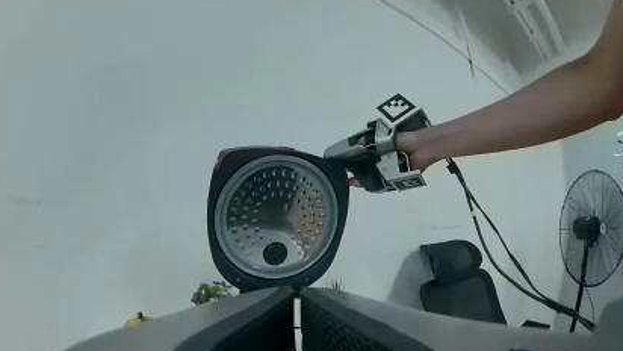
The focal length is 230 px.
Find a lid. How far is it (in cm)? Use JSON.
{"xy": [275, 218], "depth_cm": 42.7}
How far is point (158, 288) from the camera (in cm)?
51.2
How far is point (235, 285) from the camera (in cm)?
38.6
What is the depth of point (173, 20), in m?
0.595
